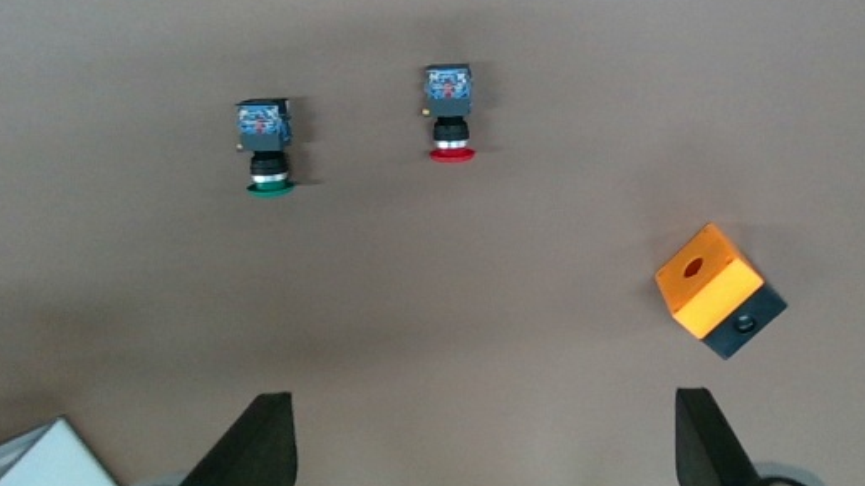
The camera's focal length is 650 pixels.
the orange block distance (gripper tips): 39.3 cm
